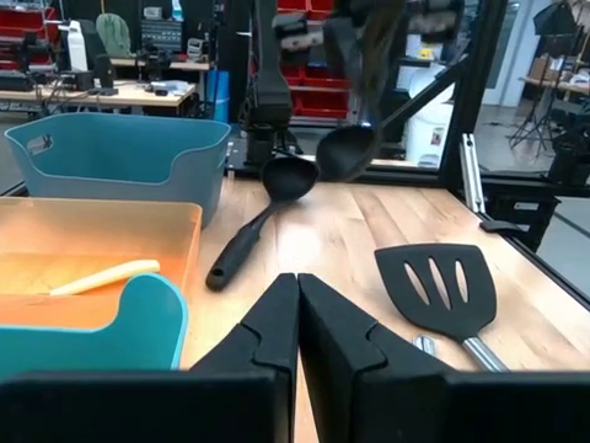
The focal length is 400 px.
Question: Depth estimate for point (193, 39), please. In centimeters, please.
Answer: 365.0 centimeters from the camera.

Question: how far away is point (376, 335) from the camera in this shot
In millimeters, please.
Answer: The depth is 70 millimeters.

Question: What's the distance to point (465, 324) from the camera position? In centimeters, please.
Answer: Approximately 39.1 centimeters.

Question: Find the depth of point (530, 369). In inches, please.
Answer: Depth: 14.1 inches.

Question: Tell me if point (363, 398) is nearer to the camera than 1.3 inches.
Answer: No.

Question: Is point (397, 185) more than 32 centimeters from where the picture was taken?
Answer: Yes.

